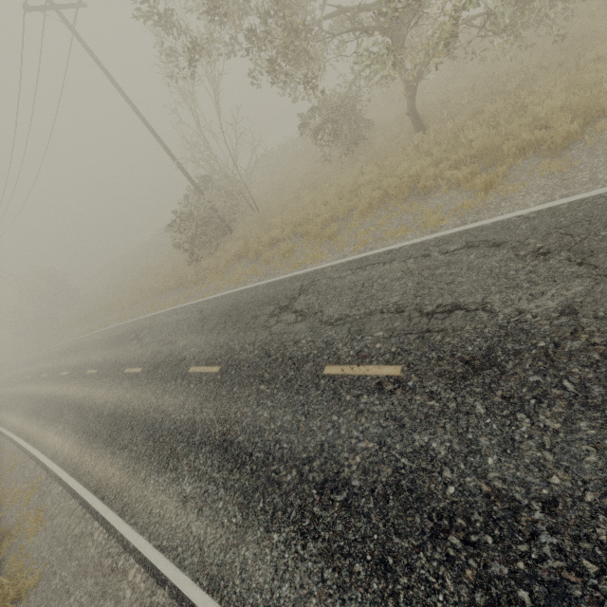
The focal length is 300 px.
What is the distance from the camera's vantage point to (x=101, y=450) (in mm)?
8742

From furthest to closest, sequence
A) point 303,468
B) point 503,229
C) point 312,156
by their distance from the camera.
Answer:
point 312,156, point 503,229, point 303,468

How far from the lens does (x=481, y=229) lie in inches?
240

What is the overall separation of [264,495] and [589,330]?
494 cm

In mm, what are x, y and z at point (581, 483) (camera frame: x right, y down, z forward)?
(2581, 1667, 2814)

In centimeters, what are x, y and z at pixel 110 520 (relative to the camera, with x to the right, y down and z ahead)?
(-414, 465, 651)

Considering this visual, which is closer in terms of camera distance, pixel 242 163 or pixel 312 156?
pixel 312 156

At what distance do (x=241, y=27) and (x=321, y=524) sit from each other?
1279 cm

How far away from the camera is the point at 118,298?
25.9m

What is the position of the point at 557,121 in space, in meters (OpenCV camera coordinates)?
(6.00, -4.29, 7.17)

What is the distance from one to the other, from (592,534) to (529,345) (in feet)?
6.56

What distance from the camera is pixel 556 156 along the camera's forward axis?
645 centimetres

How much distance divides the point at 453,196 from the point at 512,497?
6918 mm

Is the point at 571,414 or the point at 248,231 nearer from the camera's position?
the point at 571,414

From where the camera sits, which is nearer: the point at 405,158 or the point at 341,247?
the point at 341,247

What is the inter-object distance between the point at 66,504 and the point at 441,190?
13204 millimetres

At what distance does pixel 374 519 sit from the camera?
361 centimetres

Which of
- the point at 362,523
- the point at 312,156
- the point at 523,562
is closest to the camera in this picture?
the point at 523,562

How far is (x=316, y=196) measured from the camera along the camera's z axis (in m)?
13.5

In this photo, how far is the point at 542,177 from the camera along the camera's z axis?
6.38 metres

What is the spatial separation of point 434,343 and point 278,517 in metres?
3.44

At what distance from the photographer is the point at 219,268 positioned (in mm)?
14383
